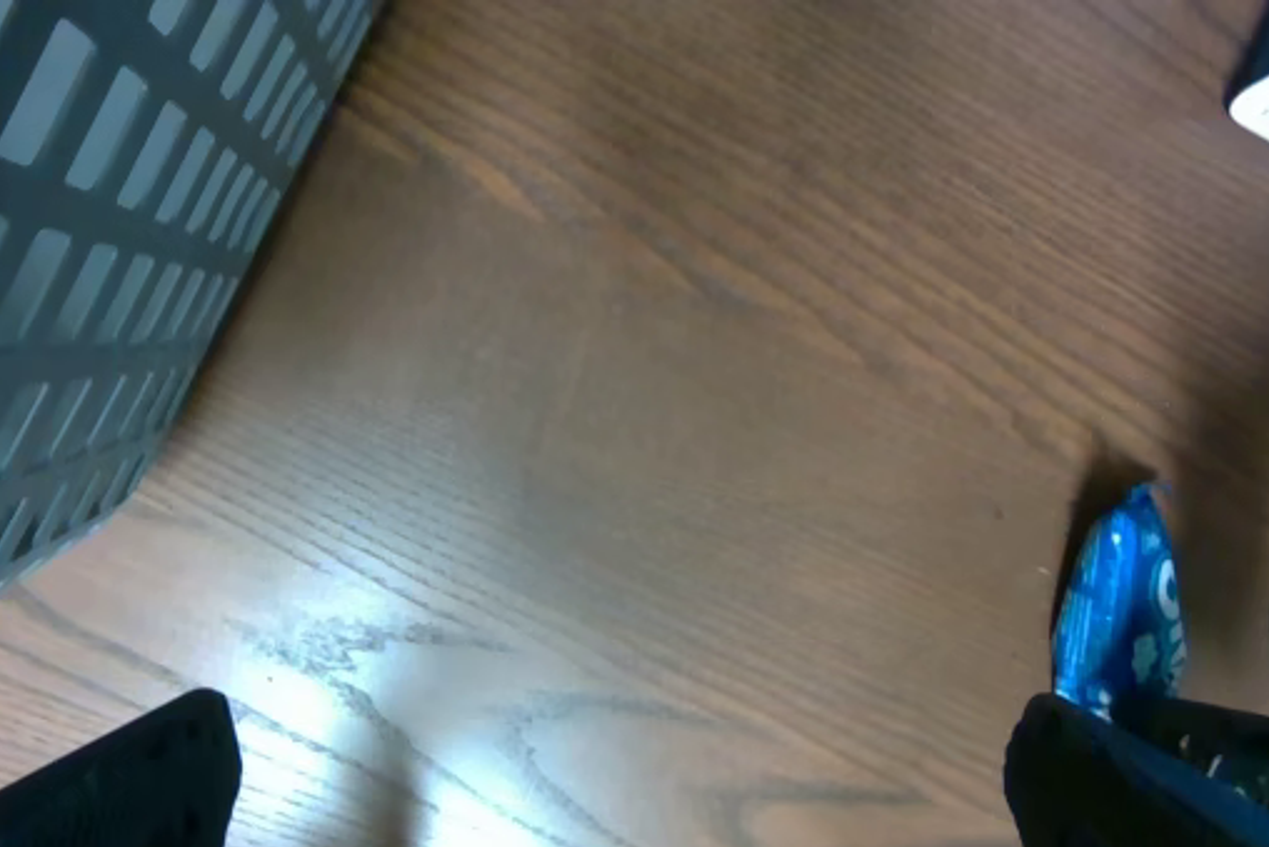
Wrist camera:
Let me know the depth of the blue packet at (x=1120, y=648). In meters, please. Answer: 0.383m
